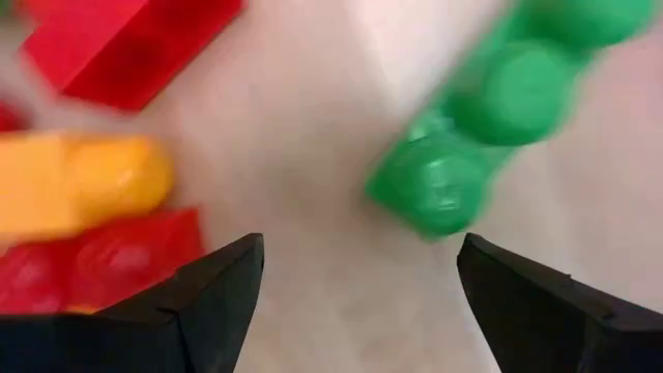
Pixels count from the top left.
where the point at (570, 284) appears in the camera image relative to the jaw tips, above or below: below
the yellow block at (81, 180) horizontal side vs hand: left
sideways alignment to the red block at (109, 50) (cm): 7.5 to the left
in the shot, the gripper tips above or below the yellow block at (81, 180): below
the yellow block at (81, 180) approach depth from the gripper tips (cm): 0.5
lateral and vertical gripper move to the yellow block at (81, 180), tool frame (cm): 9.2 to the left / 2.0 up
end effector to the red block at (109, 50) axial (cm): 0.9
